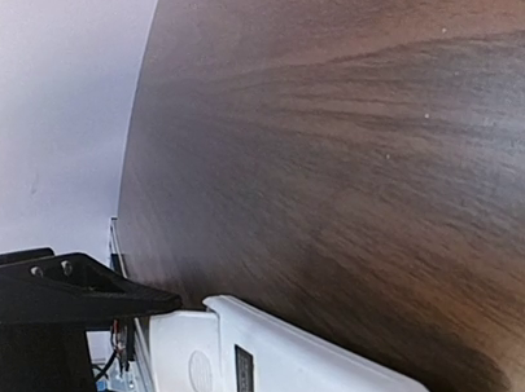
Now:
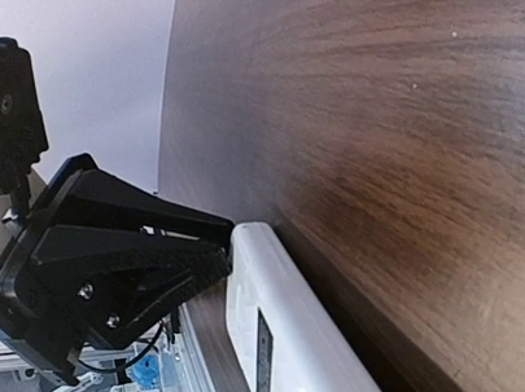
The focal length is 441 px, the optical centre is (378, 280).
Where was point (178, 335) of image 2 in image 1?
[132, 363]
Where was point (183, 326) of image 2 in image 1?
[138, 354]
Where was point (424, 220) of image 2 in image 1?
[390, 275]
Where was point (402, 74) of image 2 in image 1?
[377, 144]
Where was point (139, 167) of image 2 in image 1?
[98, 192]
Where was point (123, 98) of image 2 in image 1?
[90, 121]
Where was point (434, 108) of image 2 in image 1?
[405, 178]
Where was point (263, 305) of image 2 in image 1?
[241, 337]
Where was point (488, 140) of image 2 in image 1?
[449, 212]
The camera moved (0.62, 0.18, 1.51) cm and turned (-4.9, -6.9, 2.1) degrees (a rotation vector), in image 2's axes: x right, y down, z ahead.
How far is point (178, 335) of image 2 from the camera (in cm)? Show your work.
Match in image 1: (132, 363)
Lens distortion: too large to triangulate
Depth ≈ 45.3 cm
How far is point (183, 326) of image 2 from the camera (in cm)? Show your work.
Match in image 1: (138, 354)
Lens distortion: too large to triangulate
Depth ≈ 42.1 cm
